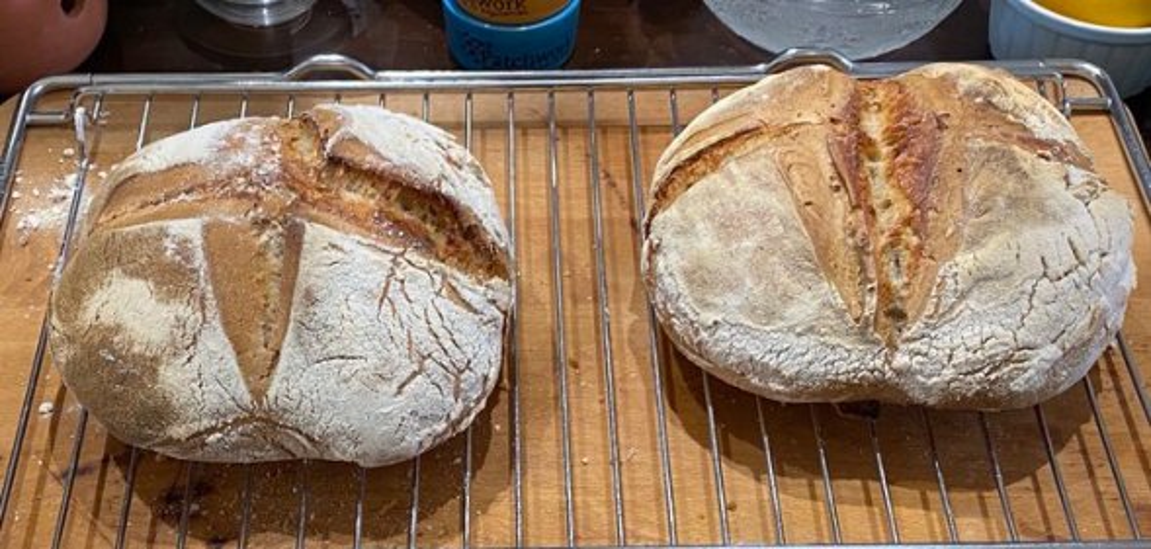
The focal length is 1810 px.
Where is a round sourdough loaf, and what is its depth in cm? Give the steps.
Pixel: (886, 241)
Edge pixels: (647, 225), (1128, 256)
Size in pixels = √((1128 - 647)² + (256 - 225)²) = 482 px
True size ≈ 20.0 cm
Depth = focal length × true size / size in pixels = 1810 × 20.0 / 482 = 75.1 cm
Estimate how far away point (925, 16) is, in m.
0.948
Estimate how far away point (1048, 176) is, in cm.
76.0
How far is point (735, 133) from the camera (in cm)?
78.2
